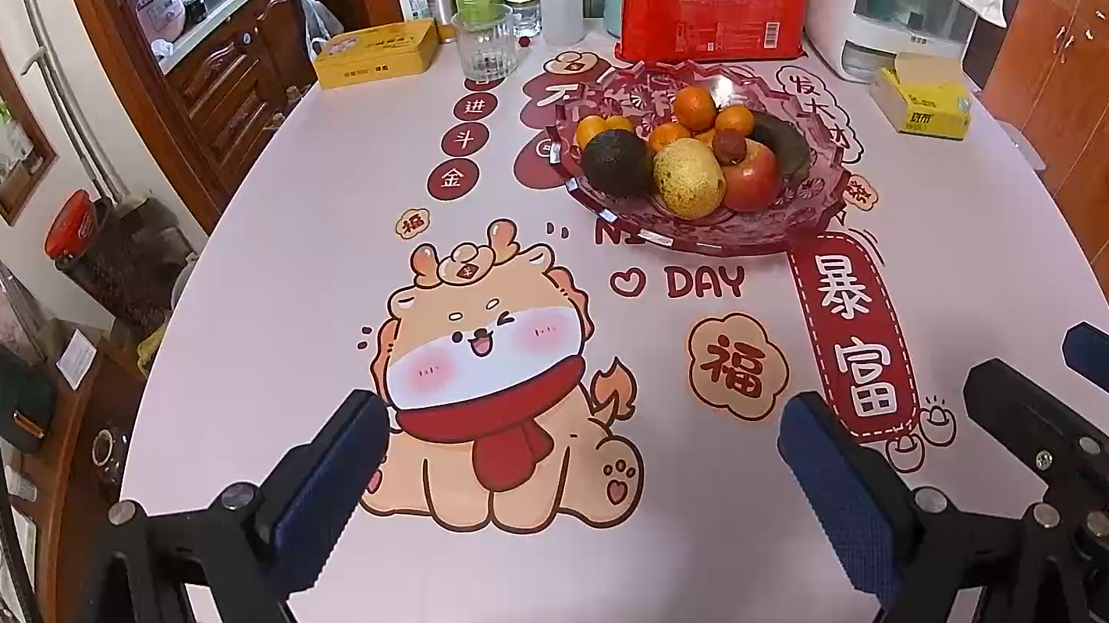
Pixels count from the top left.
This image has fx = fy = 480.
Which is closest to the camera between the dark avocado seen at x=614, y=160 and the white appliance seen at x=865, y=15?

the dark avocado

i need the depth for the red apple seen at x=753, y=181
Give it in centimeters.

around 39.9 centimeters

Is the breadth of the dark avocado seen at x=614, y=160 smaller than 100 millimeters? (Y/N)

Y

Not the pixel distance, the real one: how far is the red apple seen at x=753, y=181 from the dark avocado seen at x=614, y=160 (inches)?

around 5.0 inches

